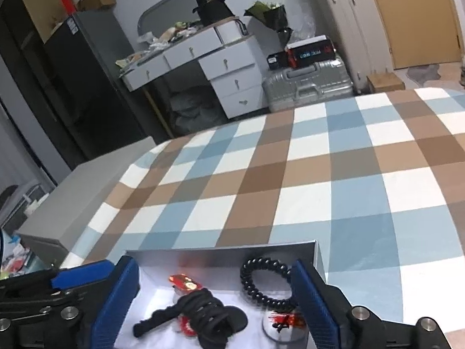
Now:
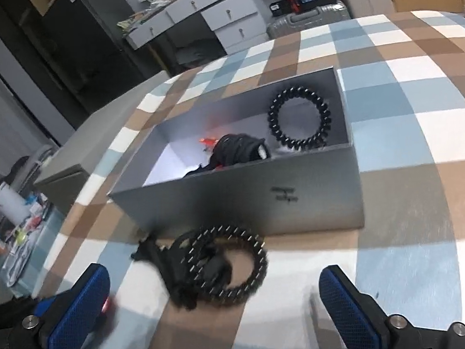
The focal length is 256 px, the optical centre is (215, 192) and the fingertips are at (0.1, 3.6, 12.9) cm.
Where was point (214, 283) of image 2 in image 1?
out of view
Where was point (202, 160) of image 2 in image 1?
[171, 297]
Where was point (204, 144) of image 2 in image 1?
[173, 283]
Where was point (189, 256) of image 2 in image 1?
out of view
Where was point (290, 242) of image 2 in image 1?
out of view
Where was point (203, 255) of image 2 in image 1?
out of view
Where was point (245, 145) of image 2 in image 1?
[209, 318]
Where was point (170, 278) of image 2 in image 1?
out of view
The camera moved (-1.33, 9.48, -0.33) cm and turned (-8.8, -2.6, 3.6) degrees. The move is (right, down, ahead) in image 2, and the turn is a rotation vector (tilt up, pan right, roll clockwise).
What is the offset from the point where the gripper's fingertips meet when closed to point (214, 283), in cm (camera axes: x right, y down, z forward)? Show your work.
Match in image 1: out of view, so can't triangulate
Depth ≈ 13.9 cm
Right of the camera ≈ -0.1 cm
Down from the camera ≈ 5.2 cm
From the fingertips = (right, down, depth) - fingertips = (-0.1, 5.2, 13.9) - (0.1, 3.6, 12.9) = (-0.2, 1.6, 1.0) cm
Between the fingers? maybe
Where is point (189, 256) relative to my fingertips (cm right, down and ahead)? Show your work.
Match in image 1: out of view, so can't triangulate
Depth ≈ 14.3 cm
Right of the camera = (x - centre x) * depth / focal length = (189 - 215) * 14.3 / 256 = -1.5 cm
Down from the camera = (y - centre y) * depth / focal length = (256 - 192) * 14.3 / 256 = 3.6 cm
From the fingertips = (right, down, depth) - fingertips = (-1.5, 3.6, 14.3) - (0.1, 3.6, 12.9) = (-1.6, 0.0, 1.4) cm
Between the fingers? maybe
